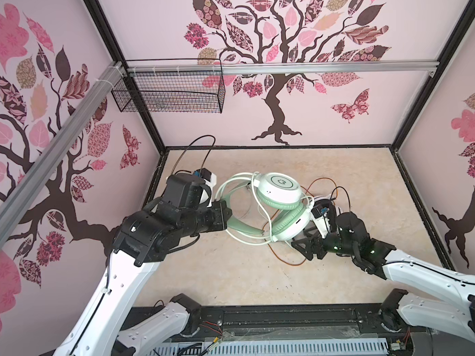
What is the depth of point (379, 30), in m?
0.861
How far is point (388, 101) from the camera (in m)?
1.117
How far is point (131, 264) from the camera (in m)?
0.384
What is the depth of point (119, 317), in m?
0.391
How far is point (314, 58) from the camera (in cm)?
93.6
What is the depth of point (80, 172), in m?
0.739
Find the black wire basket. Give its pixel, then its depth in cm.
(196, 92), 80.7 cm
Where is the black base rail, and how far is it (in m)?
(306, 322), 0.768 m
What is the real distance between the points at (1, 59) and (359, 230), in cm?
88.6
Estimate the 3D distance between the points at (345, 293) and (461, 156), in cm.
62.0
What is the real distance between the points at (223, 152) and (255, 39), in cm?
55.6
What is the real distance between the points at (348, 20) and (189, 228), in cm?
82.7
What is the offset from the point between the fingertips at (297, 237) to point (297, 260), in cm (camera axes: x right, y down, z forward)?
0.8, 10.3, 7.8
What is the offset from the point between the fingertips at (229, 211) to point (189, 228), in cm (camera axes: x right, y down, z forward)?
-5.0, 0.4, -17.1
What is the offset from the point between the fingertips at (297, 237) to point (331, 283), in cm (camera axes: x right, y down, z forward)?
11.6, 16.1, 3.2
